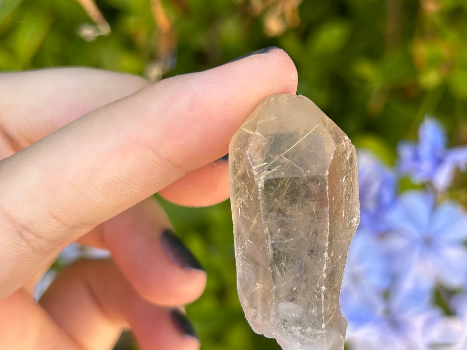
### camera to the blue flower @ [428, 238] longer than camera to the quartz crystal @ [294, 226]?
Yes.

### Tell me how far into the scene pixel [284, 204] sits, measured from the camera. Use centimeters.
17.5

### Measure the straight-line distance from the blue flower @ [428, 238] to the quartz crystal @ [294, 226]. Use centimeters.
4.7

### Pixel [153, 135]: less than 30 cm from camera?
Yes.

